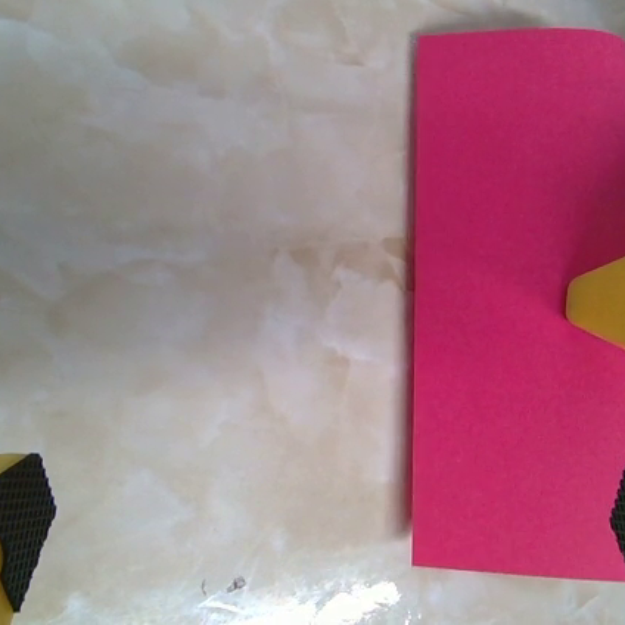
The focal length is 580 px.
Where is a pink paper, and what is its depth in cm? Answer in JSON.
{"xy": [532, 411], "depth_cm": 20.0}
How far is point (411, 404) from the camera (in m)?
0.207
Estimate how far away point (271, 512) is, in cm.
17.9
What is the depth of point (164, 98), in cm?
17.7
